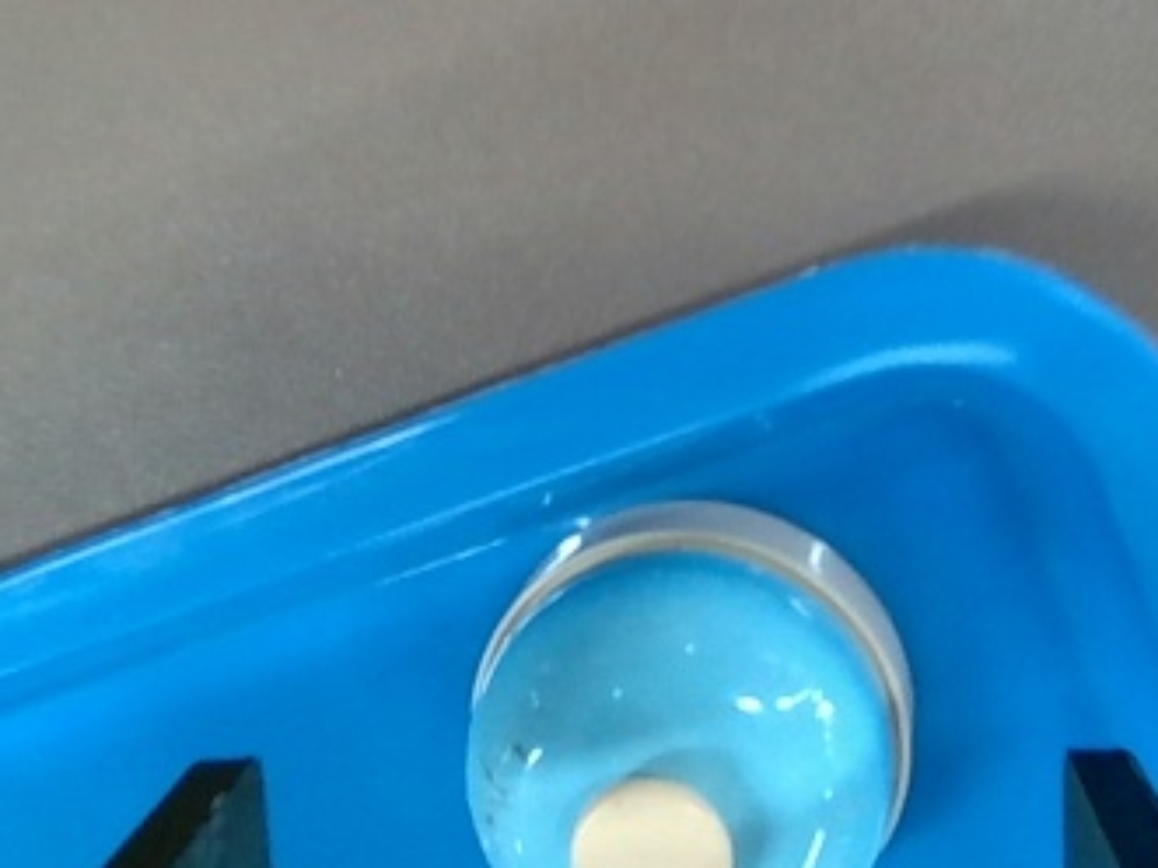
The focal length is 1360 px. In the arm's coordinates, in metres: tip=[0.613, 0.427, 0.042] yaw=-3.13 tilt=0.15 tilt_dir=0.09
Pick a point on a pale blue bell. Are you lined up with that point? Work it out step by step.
Pale blue bell: pixel (687, 743)
Going straight down, the gripper lands at: (669, 767)
Error right in the image ≈ 0.002 m
Error up in the image ≈ 0.002 m
Image right, in the arm's axes = (cos(yaw), sin(yaw)) = (cos(-3.13), sin(-3.13)) = (-1.000, -0.012)
Image up, in the arm's axes = (-sin(yaw), cos(yaw)) = (0.012, -1.000)
Move = error right × image right + error up × image up = 0.002 × (-1.000, -0.012) + 0.002 × (0.012, -1.000) = (-0.002, -0.002) m
Goal = tip + move = (0.613, 0.427) + (-0.002, -0.002) = (0.611, 0.425) m
Distance to move = √((-0.002)² + (-0.002)²) = 0.003 m
Lined up (within 0.02 m)? 0.003 < 0.02, so yes
